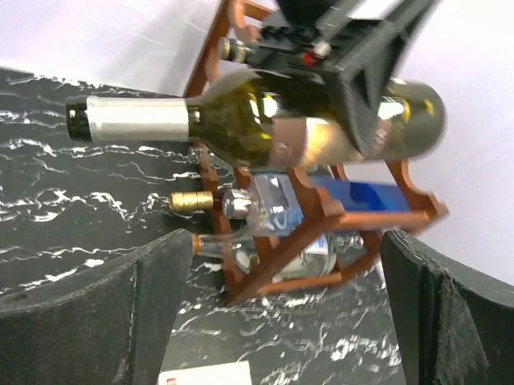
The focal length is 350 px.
<question>Are my fingertips within 9 inches of the bottle at 261,118?
[A] No [B] Yes</question>
<answer>[B]</answer>
<question>Ignoring left-right and up-down, how far ahead of the fingers along the gripper's pointing direction is the rack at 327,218?
[A] 20 inches [B] 3 inches [C] 5 inches [D] 10 inches</question>
<answer>[C]</answer>
<question>Figure out whether the rack lies left or right of the hand.
[A] right [B] left</question>
<answer>[A]</answer>
